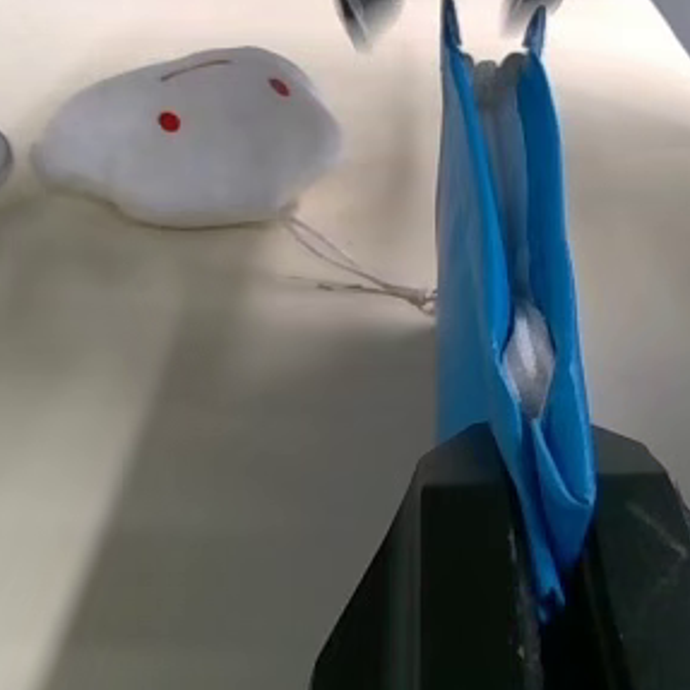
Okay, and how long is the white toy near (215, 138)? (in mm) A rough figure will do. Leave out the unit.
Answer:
93
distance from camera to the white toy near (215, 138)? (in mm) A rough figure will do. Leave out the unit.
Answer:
286
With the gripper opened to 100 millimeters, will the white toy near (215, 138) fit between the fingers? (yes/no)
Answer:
Yes
